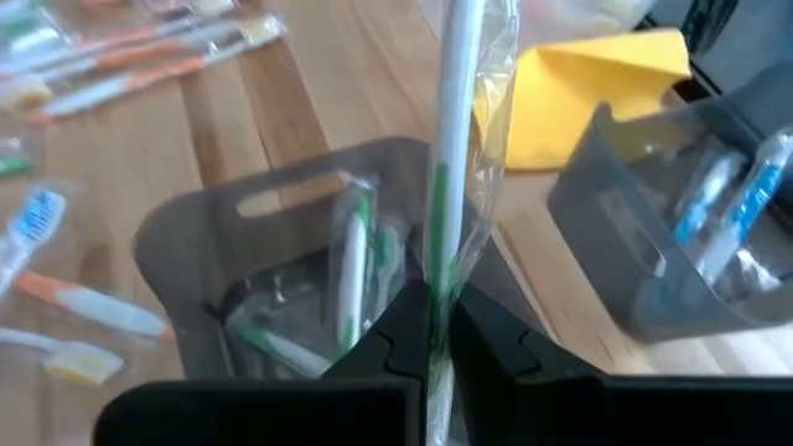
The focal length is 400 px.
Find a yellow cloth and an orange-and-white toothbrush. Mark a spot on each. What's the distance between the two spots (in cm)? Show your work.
Yellow cloth: pixel (617, 69), depth ≈ 31.9 cm
Orange-and-white toothbrush: pixel (260, 30), depth ≈ 32.9 cm
Difference in the image plane ≈ 29.3 cm
Depth difference = 32.9 - 31.9 = 1.0 cm
Straight-line distance = sqrt(difference in the image plane^2 + depth difference^2) = sqrt(29.3^2 + 1.0^2) = 29.3 cm
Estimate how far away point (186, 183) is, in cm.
26.0
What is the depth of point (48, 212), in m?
0.22
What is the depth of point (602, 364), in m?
0.24
